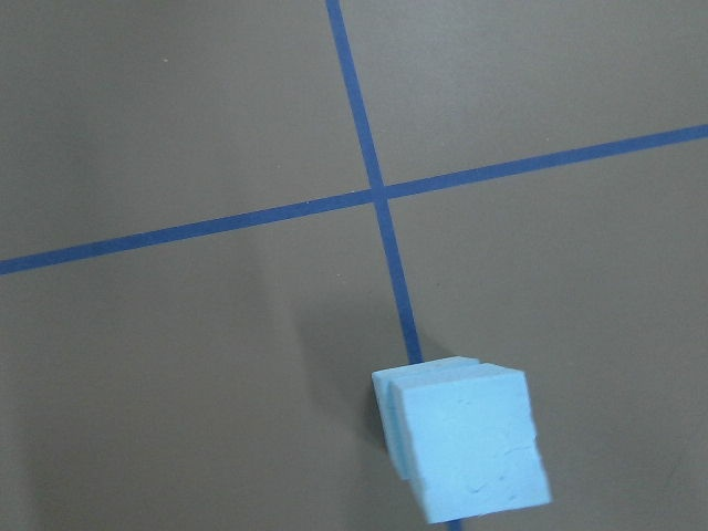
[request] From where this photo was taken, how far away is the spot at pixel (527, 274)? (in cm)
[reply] 36 cm.
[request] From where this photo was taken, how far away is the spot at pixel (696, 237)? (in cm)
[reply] 37 cm.
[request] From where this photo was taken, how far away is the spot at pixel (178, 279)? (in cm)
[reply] 36 cm.
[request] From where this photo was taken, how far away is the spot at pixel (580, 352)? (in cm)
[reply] 36 cm.
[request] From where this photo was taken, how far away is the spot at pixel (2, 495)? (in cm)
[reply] 34 cm.
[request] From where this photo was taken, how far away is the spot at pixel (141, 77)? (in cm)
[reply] 38 cm.
